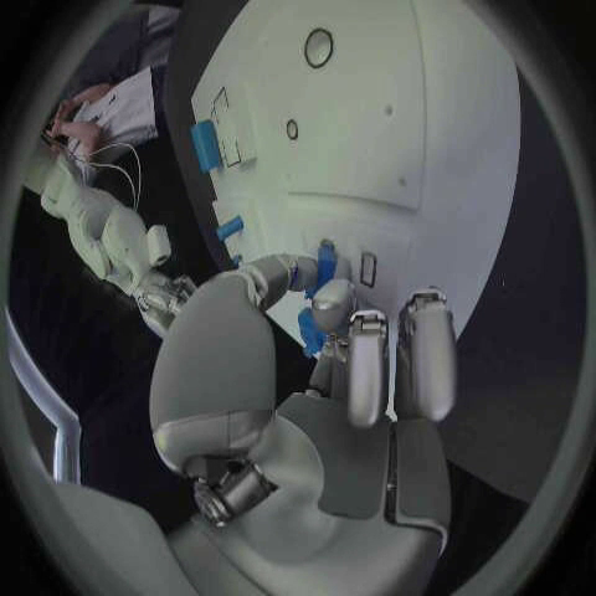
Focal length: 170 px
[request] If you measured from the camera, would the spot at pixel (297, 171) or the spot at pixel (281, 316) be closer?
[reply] the spot at pixel (297, 171)
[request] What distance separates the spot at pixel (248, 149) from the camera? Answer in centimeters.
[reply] 14.0 centimeters
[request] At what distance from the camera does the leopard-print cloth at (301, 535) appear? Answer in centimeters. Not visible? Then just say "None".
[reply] None
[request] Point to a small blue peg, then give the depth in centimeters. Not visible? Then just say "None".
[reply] (327, 263), 12.6 centimeters
